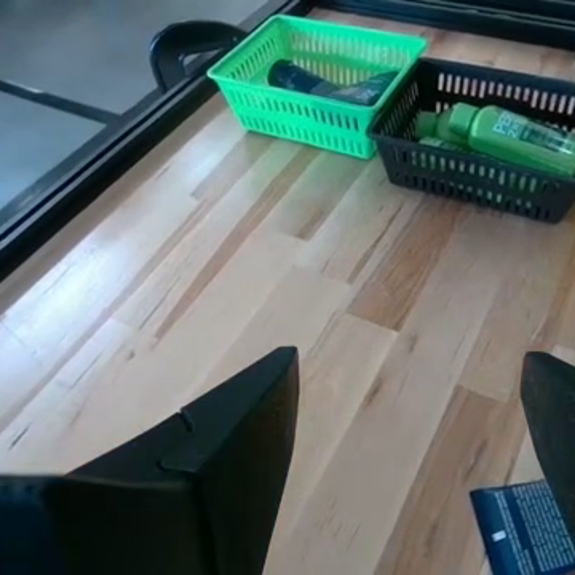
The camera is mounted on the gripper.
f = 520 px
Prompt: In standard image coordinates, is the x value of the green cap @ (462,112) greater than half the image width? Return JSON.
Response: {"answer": "yes"}

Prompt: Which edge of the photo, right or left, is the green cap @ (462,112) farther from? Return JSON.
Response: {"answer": "left"}

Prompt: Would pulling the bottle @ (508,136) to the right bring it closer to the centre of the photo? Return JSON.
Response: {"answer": "no"}

